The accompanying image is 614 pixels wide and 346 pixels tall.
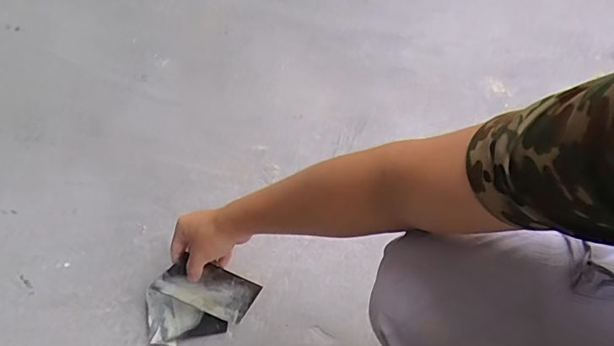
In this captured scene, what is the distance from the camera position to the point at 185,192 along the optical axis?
75.5cm

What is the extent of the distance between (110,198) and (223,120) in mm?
216

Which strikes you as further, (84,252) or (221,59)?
(221,59)

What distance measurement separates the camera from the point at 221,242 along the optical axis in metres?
0.576

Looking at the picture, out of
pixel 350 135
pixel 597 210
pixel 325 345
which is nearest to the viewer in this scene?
pixel 597 210

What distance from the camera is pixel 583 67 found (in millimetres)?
823

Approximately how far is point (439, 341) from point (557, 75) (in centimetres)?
61.2

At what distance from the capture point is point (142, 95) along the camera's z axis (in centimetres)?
80.7

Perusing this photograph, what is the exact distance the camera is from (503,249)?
15.51 inches

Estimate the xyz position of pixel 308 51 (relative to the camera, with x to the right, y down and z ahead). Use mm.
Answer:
(2, -204, 811)

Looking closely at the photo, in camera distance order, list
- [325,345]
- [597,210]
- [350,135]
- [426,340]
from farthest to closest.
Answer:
[350,135], [325,345], [426,340], [597,210]

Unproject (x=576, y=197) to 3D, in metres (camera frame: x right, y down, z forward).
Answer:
(0.151, 0.014, 0.269)

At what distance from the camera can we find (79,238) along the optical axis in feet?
2.440

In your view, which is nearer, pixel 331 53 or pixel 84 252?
pixel 84 252

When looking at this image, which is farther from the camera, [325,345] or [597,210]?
[325,345]

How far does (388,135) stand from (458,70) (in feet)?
0.567

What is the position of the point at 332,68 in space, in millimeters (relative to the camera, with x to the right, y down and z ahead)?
(43, -175, 809)

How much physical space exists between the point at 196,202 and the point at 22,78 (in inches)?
14.68

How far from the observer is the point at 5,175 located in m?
0.769

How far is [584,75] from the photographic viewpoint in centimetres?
81.5

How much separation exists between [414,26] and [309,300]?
49.4 cm

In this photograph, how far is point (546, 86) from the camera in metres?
0.806

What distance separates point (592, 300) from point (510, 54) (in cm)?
57.1
